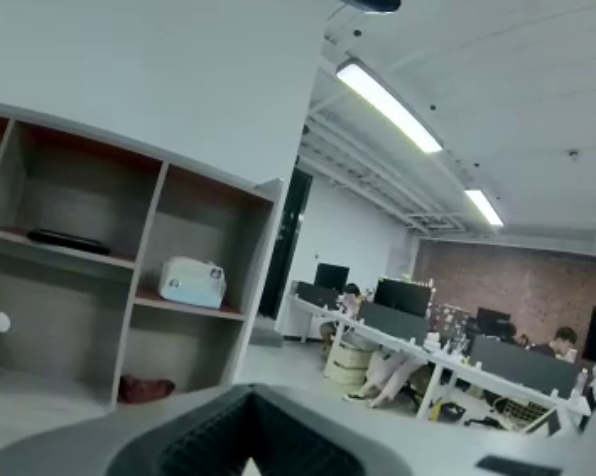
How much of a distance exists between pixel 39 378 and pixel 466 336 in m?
2.975

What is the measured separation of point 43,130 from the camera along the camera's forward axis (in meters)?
0.310

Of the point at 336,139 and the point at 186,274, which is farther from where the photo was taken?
the point at 336,139

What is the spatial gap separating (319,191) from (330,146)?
0.907 metres

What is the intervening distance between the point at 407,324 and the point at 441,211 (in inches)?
119.34

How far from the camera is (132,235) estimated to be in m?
0.488

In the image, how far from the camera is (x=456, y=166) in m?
3.153

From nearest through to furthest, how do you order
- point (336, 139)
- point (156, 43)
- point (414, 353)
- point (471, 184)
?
point (156, 43)
point (414, 353)
point (336, 139)
point (471, 184)

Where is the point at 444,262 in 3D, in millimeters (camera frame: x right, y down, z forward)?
(3157, 469, 5244)

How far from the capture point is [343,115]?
8.875ft

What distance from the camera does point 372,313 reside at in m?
2.614

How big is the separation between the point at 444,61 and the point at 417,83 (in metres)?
0.351

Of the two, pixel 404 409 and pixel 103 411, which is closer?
pixel 103 411

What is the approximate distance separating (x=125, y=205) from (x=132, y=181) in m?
0.056

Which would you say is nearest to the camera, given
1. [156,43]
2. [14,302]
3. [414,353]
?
[14,302]

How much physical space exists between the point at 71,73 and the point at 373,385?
3109 millimetres

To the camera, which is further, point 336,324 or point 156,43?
point 336,324

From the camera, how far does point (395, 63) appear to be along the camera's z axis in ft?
5.598

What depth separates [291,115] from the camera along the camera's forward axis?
730mm

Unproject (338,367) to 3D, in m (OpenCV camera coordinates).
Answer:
(0.508, 1.474, 2.742)

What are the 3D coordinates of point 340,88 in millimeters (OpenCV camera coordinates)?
(421, -1371, 2226)

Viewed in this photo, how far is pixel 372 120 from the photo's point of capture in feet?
8.870

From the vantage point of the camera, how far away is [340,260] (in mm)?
4488
